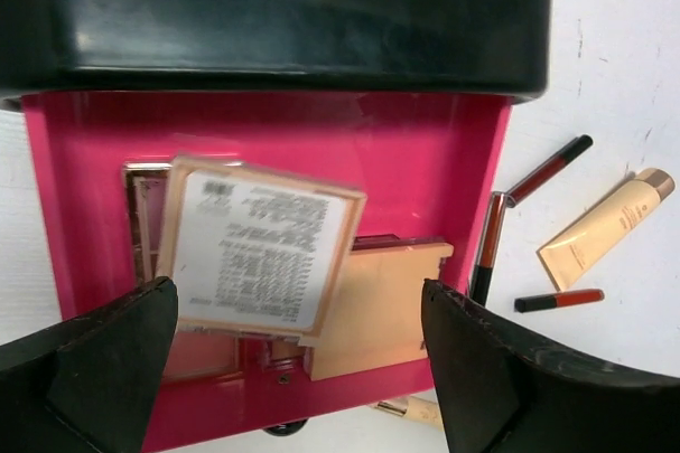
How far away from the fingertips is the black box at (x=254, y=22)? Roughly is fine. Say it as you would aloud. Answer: eight centimetres
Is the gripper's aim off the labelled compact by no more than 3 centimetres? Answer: yes
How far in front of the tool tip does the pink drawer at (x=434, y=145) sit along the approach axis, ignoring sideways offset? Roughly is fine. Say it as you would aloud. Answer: eight centimetres
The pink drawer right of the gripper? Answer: yes
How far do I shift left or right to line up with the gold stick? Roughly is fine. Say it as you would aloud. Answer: nine centimetres right
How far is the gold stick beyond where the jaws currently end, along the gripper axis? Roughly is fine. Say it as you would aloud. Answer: four centimetres
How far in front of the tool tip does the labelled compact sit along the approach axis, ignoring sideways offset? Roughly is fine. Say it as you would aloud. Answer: two centimetres
